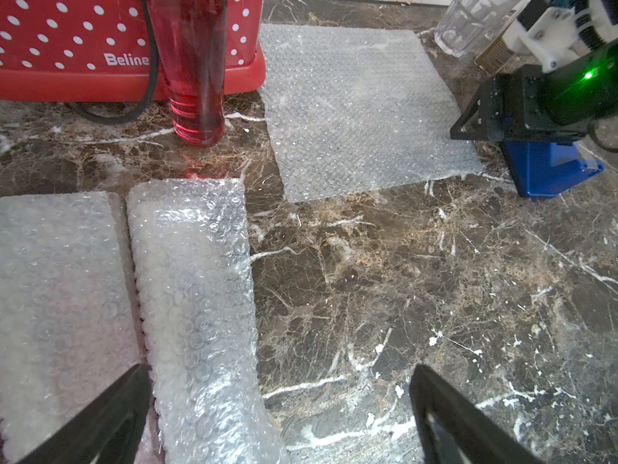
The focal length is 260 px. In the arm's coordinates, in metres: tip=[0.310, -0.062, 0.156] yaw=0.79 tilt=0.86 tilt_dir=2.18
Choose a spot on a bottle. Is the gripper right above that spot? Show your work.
Bottle: at (189, 23)
Where the gripper would land: (251, 359)
Gap right in the image ≈ -0.057 m
Gap up in the image ≈ 0.194 m
Image right, in the arm's axes = (cos(yaw), sin(yaw)) = (cos(0.79), sin(0.79)) = (0.704, 0.710)
Image up, in the arm's axes = (-sin(yaw), cos(yaw)) = (-0.710, 0.704)
Move = gap right · image right + gap up · image up = -0.057 · (0.704, 0.710) + 0.194 · (-0.710, 0.704) = (-0.178, 0.096) m
New position = tip + move = (0.310, -0.062) + (-0.178, 0.096) = (0.132, 0.034) m
Distance to move = √((-0.178)² + 0.096²) = 0.202 m
Lined up (within 0.02 m)? 0.202 ≥ 0.02, so no
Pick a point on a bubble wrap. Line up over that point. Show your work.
Bubble wrap: at (362, 111)
Where the gripper would land: (251, 359)
Gap right in the image ≈ 0.146 m
Gap up in the image ≈ 0.285 m
Image right, in the arm's axes = (cos(yaw), sin(yaw)) = (cos(0.79), sin(0.79)) = (0.704, 0.710)
Image up, in the arm's axes = (-sin(yaw), cos(yaw)) = (-0.710, 0.704)
Move = gap right · image right + gap up · image up = 0.146 · (0.704, 0.710) + 0.285 · (-0.710, 0.704) = (-0.100, 0.304) m
New position = tip + move = (0.310, -0.062) + (-0.100, 0.304) = (0.210, 0.242) m
Distance to move = √((-0.100)² + 0.304²) = 0.320 m
Lined up before moving (within 0.02 m)? 0.320 ≥ 0.02, so no
